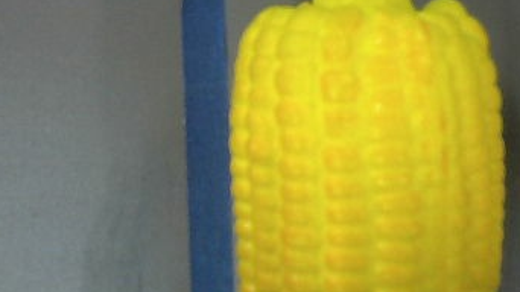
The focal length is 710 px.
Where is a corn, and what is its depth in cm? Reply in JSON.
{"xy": [367, 149], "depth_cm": 11.8}
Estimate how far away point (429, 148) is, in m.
0.119
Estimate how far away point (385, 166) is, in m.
0.118
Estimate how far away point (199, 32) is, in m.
0.160
